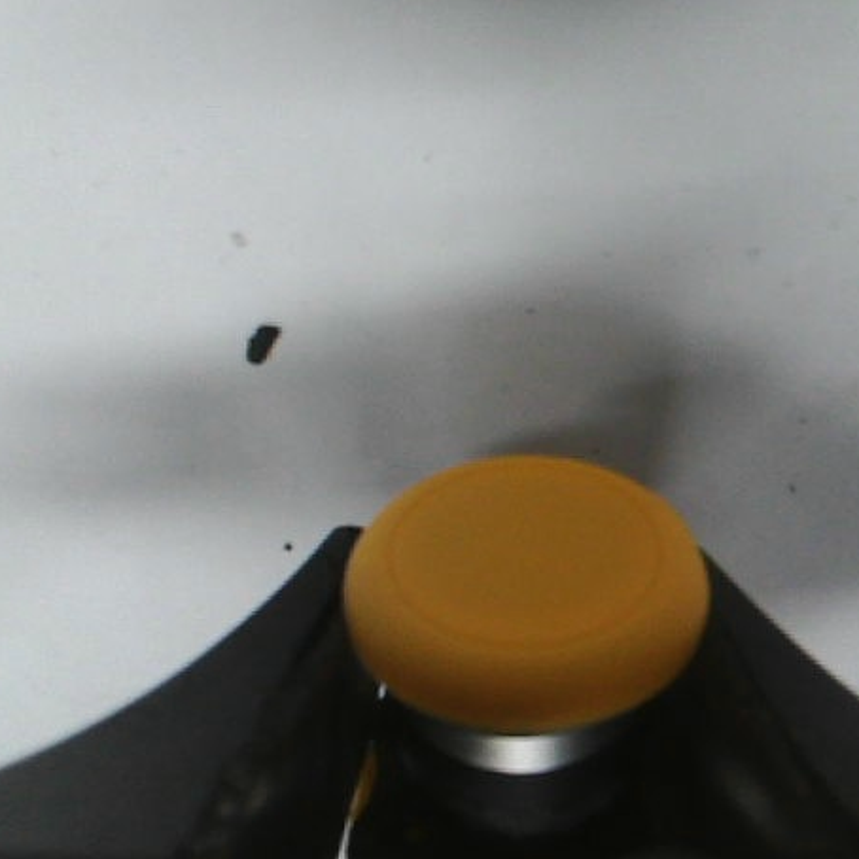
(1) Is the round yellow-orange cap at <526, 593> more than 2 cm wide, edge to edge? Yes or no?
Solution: Yes.
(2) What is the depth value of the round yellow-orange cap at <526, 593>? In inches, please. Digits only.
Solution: 3.7
